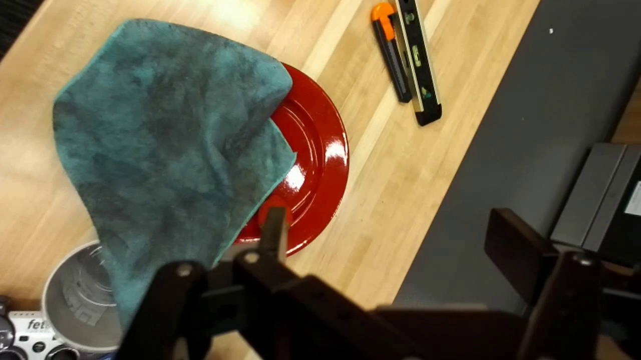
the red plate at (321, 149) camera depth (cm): 50
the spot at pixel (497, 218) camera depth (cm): 15
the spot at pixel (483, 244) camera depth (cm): 209
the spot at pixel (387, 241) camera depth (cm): 58
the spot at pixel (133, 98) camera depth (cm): 39
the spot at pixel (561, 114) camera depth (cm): 226
